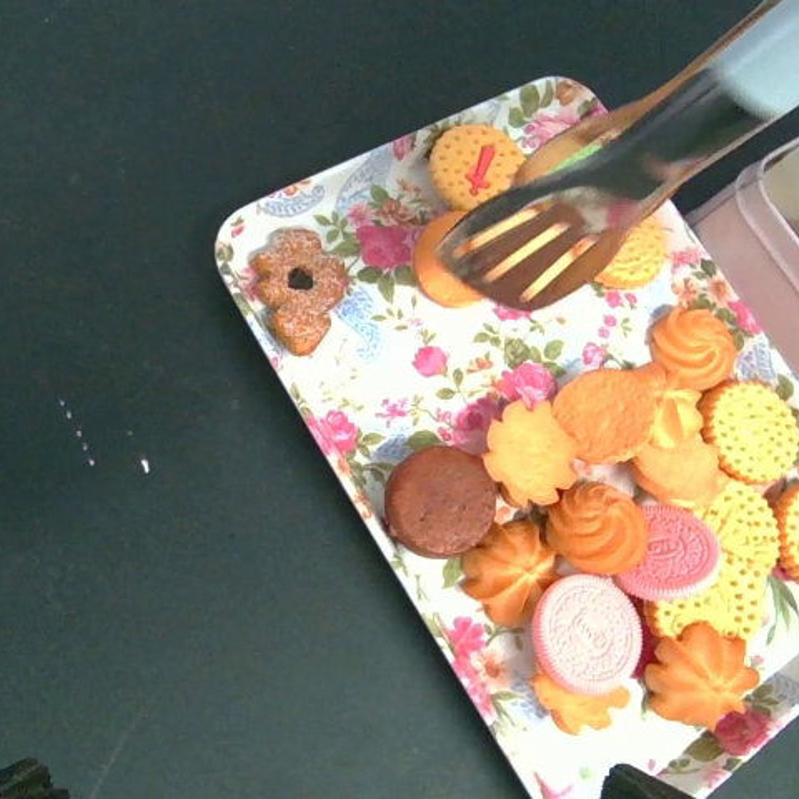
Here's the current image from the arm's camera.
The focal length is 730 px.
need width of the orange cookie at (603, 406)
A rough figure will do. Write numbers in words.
Four centimetres.
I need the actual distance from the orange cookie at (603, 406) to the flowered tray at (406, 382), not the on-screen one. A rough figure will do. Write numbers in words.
Eight centimetres.
